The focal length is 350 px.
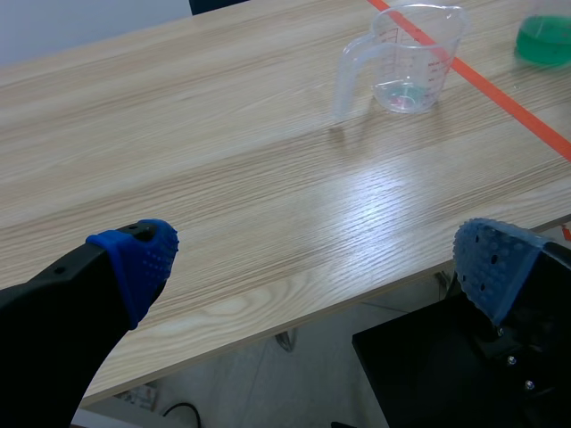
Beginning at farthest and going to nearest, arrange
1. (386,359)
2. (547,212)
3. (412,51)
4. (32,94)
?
(32,94)
(386,359)
(412,51)
(547,212)

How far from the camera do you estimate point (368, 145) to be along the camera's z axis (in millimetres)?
377

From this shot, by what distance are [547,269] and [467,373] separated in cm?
43.2

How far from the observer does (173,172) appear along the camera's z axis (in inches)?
15.21

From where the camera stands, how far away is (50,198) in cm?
38.4

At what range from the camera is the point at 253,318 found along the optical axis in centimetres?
27.9

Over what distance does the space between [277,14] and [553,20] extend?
1.275ft

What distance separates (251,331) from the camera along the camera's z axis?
27.3 centimetres

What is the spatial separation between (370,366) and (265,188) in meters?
0.283

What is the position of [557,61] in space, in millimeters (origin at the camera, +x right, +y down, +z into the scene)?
(322, -191, 416)

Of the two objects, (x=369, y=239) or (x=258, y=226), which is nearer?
(x=369, y=239)

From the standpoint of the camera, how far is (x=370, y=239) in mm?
309

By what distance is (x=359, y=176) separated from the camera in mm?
353

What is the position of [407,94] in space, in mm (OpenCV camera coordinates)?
(129, -136, 377)

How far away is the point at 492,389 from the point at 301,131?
0.382 m

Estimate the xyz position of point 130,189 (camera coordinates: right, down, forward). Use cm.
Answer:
(-17.0, -3.4, 37.8)

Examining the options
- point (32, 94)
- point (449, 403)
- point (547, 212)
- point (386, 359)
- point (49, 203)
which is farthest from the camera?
point (32, 94)

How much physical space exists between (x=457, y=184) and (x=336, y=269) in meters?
0.147

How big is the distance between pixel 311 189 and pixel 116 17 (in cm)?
69.6

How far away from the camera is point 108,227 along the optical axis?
350mm

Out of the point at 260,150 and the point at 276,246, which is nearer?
the point at 276,246

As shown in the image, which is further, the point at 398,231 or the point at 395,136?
the point at 395,136

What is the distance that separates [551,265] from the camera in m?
0.077
